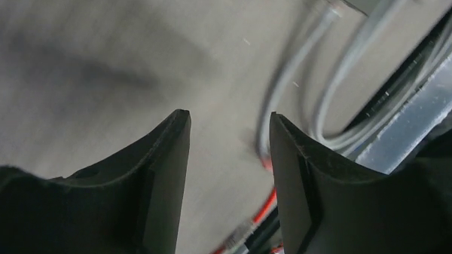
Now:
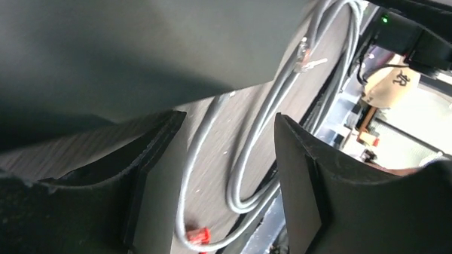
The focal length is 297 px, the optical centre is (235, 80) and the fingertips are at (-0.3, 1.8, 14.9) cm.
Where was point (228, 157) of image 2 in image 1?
[298, 92]
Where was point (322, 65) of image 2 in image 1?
out of view
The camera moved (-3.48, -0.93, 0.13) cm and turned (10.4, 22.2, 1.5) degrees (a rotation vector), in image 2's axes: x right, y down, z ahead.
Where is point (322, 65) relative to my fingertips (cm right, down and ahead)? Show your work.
Same point in image 1: out of view, so can't triangulate
Estimated depth ≈ 35.8 cm
Right of the camera = (x − centre x) × depth ÷ focal length = (322 − 235) × 35.8 ÷ 297 = 10.5 cm
Down from the camera = (y − centre y) × depth ÷ focal length = (65 − 80) × 35.8 ÷ 297 = -1.8 cm
From the fingertips = (right, down, depth) − fingertips = (10.5, -1.8, 35.8) − (-0.3, 1.8, 14.9) = (10.8, -3.6, 20.9) cm
If I closed now, would that point be between the fingertips? no
